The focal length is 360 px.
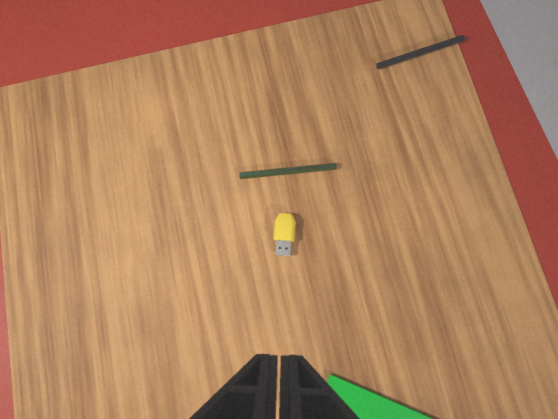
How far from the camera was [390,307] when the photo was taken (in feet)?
0.93

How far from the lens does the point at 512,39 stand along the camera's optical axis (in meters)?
1.10

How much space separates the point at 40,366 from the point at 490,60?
462 millimetres

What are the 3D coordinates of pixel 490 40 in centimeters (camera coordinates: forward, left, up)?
(32.6, -19.3, 15.4)

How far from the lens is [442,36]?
0.33 metres

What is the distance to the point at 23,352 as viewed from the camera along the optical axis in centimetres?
28.6

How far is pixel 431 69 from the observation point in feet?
1.05

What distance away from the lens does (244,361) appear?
0.28 m

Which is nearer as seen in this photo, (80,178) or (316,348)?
(316,348)

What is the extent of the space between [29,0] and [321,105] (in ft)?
1.01

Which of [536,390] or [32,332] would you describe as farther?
[32,332]

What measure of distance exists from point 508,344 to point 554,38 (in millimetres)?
1239

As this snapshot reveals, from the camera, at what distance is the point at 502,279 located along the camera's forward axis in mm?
284

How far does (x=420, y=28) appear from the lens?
329mm

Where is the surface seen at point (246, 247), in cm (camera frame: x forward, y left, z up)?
(29.6, 2.7, -3.1)

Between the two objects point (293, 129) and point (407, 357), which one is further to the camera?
point (293, 129)

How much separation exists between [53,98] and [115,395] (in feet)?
0.87

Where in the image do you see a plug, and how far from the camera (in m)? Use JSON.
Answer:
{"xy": [284, 233], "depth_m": 0.287}
